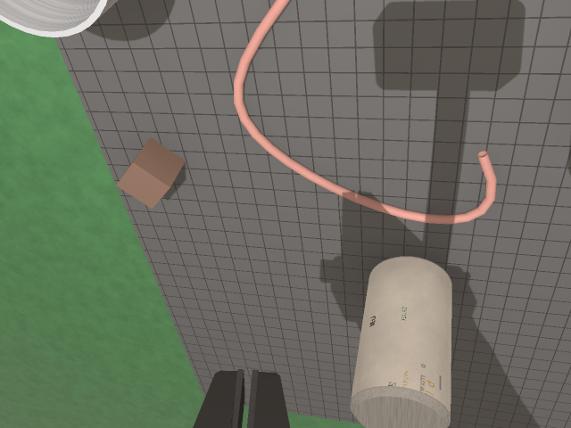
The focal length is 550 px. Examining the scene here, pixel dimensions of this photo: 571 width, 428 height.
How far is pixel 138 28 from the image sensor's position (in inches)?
13.74

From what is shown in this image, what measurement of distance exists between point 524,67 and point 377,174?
11.6cm

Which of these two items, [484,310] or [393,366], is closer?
[393,366]

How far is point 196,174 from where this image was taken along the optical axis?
42.4cm

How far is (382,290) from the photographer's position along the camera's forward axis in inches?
16.30

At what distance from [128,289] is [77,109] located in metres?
0.827

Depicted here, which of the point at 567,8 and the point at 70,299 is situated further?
the point at 70,299

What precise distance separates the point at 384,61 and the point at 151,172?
0.178 meters

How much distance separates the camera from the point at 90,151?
1681 mm

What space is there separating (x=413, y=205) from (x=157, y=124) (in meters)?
0.194

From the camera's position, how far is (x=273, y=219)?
1.442ft

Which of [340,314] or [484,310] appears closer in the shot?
[484,310]

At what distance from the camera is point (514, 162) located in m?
0.354

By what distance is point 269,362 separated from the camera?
59.0 centimetres

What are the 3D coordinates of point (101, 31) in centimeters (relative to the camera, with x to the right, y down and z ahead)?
(-11.9, -11.8, 35.6)

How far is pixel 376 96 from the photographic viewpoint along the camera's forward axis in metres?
0.344

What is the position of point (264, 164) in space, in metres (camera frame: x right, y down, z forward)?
(-0.015, -0.036, 0.402)
